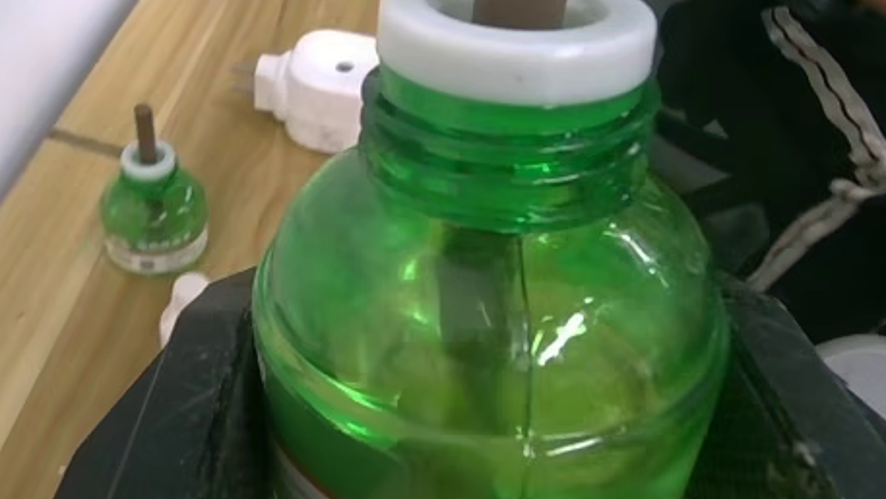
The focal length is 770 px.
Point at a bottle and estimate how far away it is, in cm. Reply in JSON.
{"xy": [495, 329], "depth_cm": 6.3}
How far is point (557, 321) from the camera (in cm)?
6.4
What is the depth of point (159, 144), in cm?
31.0
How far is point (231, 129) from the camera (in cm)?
38.5
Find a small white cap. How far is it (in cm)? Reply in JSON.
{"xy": [167, 160], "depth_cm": 30.5}
